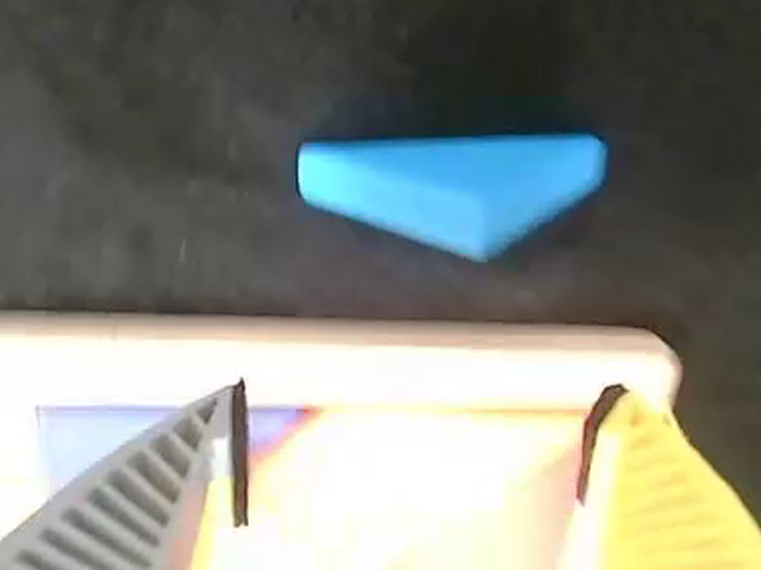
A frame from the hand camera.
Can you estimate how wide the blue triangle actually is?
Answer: 0.7 in.
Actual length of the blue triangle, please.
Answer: 1.7 in.
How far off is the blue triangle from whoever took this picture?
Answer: 5.1 in.
